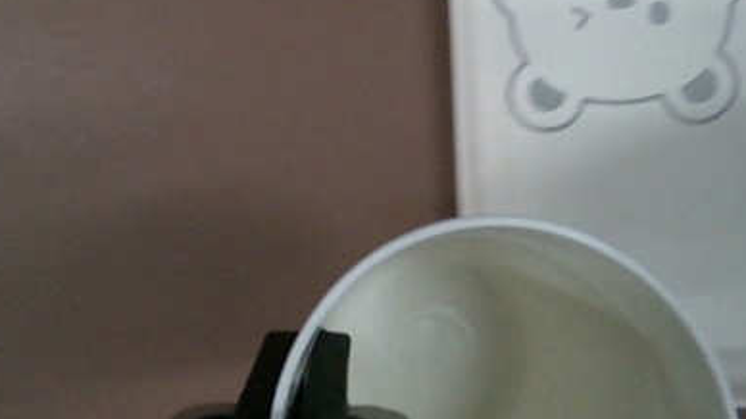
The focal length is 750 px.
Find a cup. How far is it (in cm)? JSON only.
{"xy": [510, 327], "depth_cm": 20.0}
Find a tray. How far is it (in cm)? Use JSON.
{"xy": [708, 45], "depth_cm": 30.0}
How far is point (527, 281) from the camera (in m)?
0.188
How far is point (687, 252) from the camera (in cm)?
30.8
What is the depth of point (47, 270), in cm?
31.9
